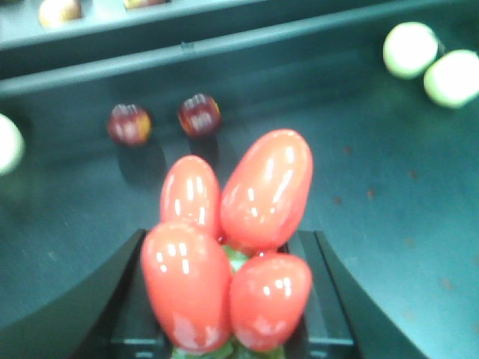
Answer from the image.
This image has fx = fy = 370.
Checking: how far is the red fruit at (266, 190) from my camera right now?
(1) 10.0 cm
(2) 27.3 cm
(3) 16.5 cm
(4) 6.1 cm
(1)
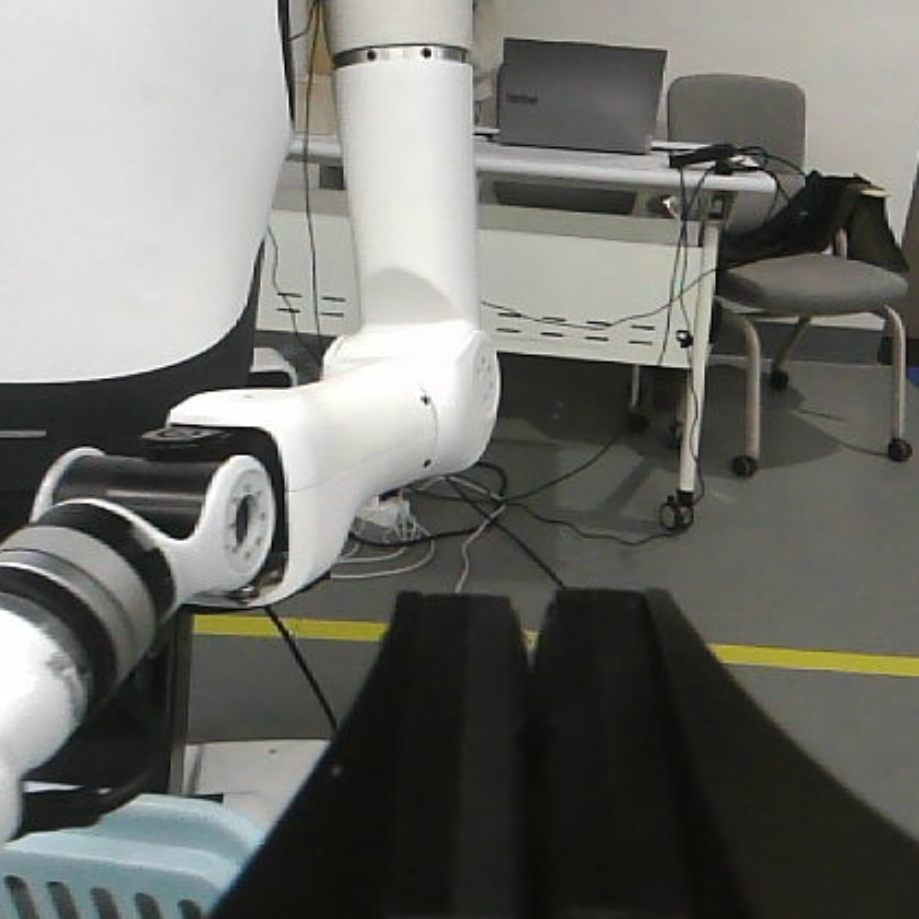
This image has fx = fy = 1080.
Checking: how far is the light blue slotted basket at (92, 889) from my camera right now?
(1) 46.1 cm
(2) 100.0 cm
(1)
